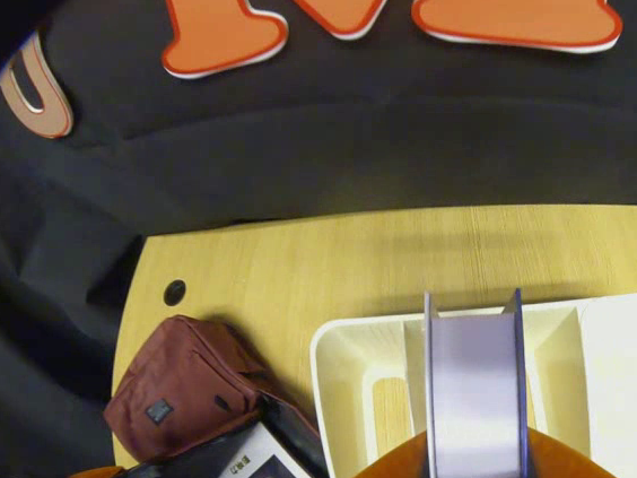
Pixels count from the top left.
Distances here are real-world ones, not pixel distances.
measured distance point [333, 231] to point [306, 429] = 36.0cm
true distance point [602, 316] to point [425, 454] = 25.9cm
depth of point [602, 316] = 24.2cm
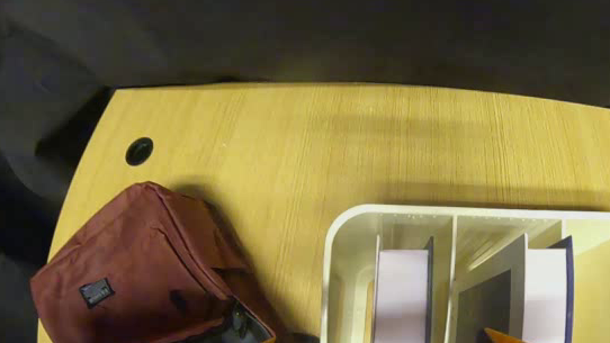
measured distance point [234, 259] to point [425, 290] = 26.6cm
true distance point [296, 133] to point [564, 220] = 36.8cm
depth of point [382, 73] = 45.1cm
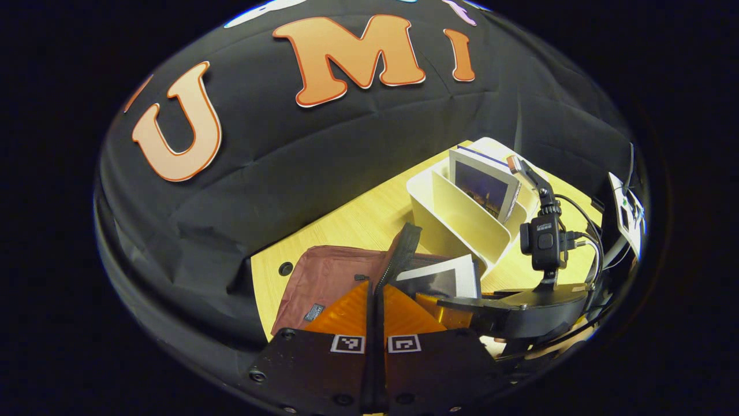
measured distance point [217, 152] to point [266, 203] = 21.7cm
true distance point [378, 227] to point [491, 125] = 91.5cm
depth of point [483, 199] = 33.4cm
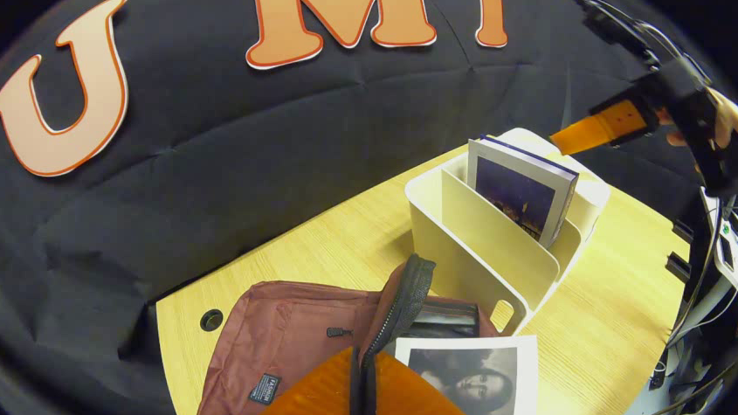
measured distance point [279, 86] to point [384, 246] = 39.2cm
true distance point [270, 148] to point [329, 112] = 12.7cm
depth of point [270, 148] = 44.9cm
